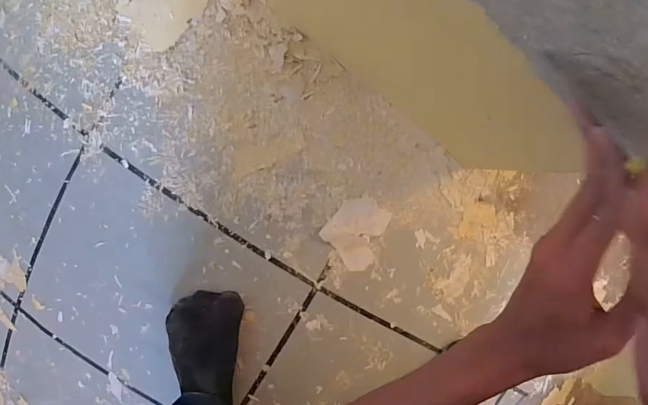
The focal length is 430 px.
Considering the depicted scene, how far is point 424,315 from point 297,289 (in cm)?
18.0

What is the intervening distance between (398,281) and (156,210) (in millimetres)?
328

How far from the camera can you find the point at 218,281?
21.03 inches

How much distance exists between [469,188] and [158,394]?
1.703 feet

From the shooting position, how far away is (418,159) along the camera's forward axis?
1.784ft

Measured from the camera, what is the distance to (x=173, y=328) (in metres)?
0.52

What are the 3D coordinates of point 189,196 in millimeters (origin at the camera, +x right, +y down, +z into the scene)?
(-168, -7, 518)

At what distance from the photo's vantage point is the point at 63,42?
473mm

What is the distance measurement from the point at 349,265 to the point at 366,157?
14.0cm

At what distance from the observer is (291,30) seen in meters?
0.49

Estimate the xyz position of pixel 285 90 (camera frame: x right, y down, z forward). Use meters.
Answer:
(-0.049, -0.137, 0.517)

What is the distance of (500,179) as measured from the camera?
562 mm

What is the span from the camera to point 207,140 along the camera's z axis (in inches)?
20.20

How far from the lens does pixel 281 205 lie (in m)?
0.53

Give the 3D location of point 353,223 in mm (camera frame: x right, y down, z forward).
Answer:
(37, 27, 545)

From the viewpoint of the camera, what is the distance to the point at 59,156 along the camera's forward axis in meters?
0.49
